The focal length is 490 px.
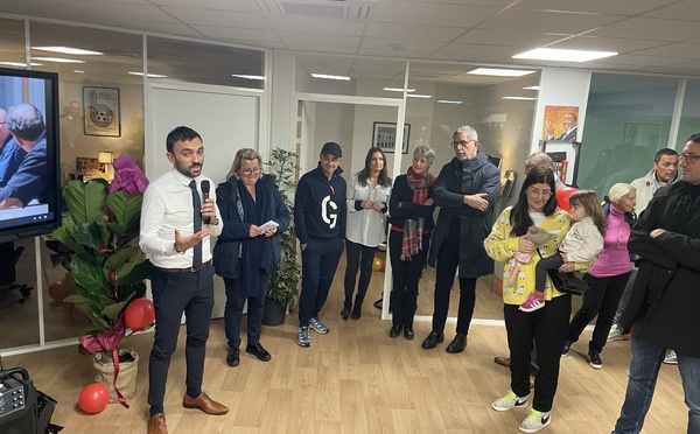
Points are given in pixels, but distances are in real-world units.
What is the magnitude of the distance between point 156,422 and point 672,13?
3.62 m

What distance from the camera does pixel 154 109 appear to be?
4.15 metres

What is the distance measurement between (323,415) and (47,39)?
11.0 feet

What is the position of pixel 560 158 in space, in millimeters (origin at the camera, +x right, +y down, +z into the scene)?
(2085, -583, 4852)

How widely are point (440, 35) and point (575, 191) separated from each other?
4.66 ft

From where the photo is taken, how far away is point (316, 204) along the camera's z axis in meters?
4.10

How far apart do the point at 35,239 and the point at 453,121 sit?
3.73 meters

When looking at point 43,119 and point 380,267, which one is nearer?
point 43,119

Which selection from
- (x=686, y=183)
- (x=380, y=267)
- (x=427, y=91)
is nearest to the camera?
(x=686, y=183)

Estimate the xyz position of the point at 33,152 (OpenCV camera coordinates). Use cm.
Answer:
(-177, -36, 274)

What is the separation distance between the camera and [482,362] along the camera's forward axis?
413cm

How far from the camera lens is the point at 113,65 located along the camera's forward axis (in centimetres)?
389

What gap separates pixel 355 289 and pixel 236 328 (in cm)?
187

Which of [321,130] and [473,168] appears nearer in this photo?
[473,168]

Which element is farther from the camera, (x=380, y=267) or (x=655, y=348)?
(x=380, y=267)

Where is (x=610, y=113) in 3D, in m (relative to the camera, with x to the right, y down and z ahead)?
(2.69, -1.07, 5.06)

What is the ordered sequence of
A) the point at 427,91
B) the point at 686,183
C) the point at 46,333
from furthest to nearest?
1. the point at 427,91
2. the point at 46,333
3. the point at 686,183

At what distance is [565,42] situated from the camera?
3471 millimetres

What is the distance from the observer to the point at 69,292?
3.92 metres

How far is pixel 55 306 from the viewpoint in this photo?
155 inches

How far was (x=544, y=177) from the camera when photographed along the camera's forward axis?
2.94m

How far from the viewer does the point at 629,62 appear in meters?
4.16

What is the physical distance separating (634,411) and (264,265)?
8.37 feet
